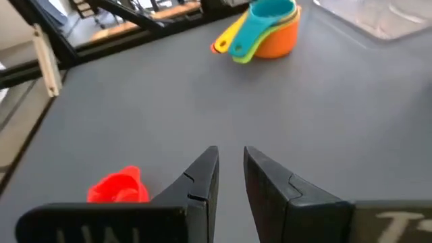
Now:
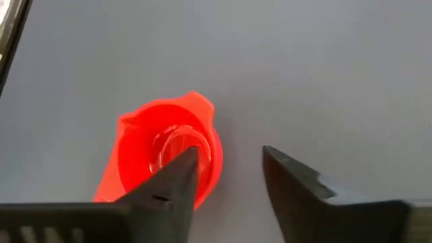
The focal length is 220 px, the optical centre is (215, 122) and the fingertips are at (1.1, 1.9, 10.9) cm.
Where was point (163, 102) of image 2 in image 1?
[115, 174]
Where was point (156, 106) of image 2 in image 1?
[112, 178]
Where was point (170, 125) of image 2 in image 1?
[118, 190]
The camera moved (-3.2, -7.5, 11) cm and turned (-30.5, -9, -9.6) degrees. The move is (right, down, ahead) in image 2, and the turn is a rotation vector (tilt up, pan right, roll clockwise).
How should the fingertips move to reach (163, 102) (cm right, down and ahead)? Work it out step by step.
Same point in image 1: (115, 174)
Lens distortion: small
Without the rotation = (115, 174) rotated by (30.5, 9, 9.6) degrees = (155, 40)
Parallax in y = 40 - 102 = -62 px
Pixels from centre = 40 - 122 = -82 px
Depth = (focal length × move down - pixels from centre × move ahead) / parallax = (220 × (-7.5) - (-82) × 11) / (-62) = (-1650 - (-902)) / (-62) = -748 / (-62) = 12.1 cm
Right of the camera = (x - centre x) × depth / focal length = (163 - 215) × 12.1 / 220 = -2.9 cm
Down from the camera = (y - centre y) × depth / focal length = (102 - 122) × 12.1 / 220 = -1.1 cm
From the fingertips = (right, down, depth) - fingertips = (-2.9, -1.1, 12.1) - (1.1, 1.9, 10.9) = (-4.0, -3.0, 1.2) cm
Would the fingertips close on that exact spot? no
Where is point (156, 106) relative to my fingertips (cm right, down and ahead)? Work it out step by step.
Same point in image 1: (112, 178)
Lens distortion: small
Without the rotation = (112, 178) rotated by (30.5, 9, 9.6) degrees = (152, 44)
Parallax in y = 44 - 106 = -62 px
Pixels from centre = 44 - 122 = -78 px
Depth = (focal length × move down - pixels from centre × move ahead) / parallax = (220 × (-7.5) - (-78) × 11) / (-62) = (-1650 - (-858)) / (-62) = -792 / (-62) = 12.8 cm
Right of the camera = (x - centre x) × depth / focal length = (156 - 215) × 12.8 / 220 = -3.4 cm
Down from the camera = (y - centre y) × depth / focal length = (106 - 122) × 12.8 / 220 = -0.9 cm
From the fingertips = (right, down, depth) - fingertips = (-3.4, -0.9, 12.8) - (1.1, 1.9, 10.9) = (-4.5, -2.8, 1.9) cm
Would the fingertips close on that exact spot? no
